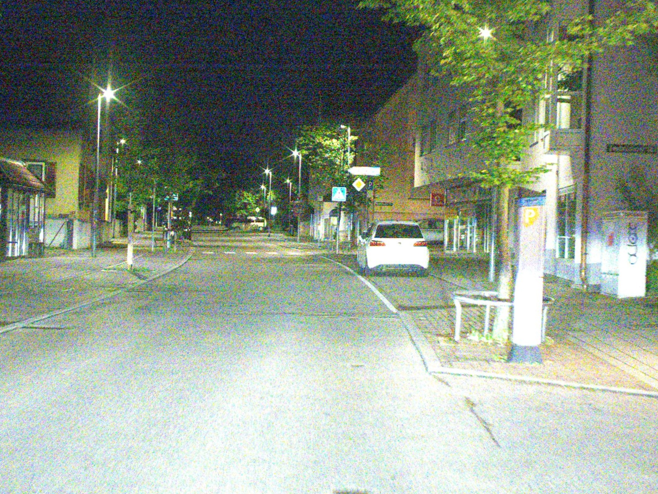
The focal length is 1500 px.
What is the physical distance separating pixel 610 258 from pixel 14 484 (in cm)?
2346

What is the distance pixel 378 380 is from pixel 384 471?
528 cm

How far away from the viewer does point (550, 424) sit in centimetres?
1182

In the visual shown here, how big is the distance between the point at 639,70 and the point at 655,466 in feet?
72.5

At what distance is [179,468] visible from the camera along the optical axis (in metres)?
9.61

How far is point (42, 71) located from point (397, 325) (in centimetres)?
4578

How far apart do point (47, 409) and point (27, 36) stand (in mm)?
56529

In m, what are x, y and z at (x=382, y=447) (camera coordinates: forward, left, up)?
(10.59, -0.38, -1.40)

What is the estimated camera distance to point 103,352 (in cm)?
1768

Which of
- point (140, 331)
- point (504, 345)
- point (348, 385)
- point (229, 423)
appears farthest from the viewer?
point (140, 331)

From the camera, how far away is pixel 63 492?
8.72m

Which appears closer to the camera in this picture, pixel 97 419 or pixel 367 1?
pixel 97 419

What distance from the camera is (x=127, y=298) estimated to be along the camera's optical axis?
2939 centimetres

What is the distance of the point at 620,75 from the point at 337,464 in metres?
22.5

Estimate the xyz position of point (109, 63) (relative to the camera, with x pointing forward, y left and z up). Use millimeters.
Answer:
(68773, 10059, 8347)

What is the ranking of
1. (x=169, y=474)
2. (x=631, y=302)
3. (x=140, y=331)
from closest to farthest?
(x=169, y=474) < (x=140, y=331) < (x=631, y=302)

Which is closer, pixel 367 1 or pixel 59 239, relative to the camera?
pixel 367 1

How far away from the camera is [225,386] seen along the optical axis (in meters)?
14.3

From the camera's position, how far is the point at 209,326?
2193cm

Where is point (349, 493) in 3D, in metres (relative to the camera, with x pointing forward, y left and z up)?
(8.85, -0.12, -1.44)

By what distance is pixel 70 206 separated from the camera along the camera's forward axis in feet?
207

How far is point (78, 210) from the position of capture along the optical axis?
63108mm

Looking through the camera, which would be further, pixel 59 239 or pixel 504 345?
pixel 59 239
